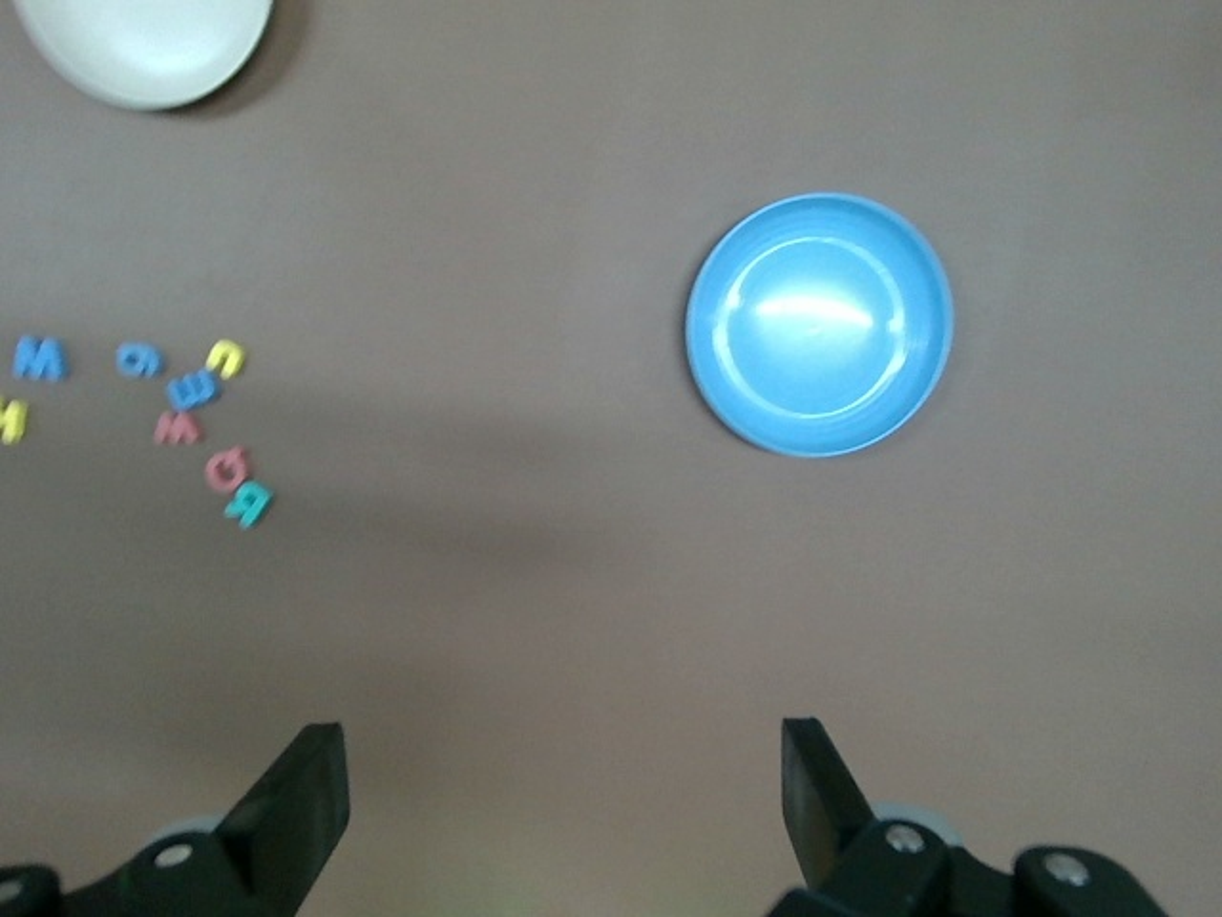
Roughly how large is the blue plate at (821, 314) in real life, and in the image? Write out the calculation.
Physical size ~ 20.0 cm
Edge pixels: (688, 324), (951, 324)
Apparent size = 951 - 688 = 263 px
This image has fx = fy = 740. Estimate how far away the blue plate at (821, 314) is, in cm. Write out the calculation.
Distance from the camera = focal length * physical size / apparent size = 740 * 20.0 / 263 = 56.3 cm
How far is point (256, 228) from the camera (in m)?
0.595
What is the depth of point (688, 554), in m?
0.614
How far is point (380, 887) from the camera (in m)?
0.676
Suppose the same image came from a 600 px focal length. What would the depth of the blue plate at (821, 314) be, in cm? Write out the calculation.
Distance from the camera = focal length * physical size / apparent size = 600 * 20.0 / 263 = 45.6 cm
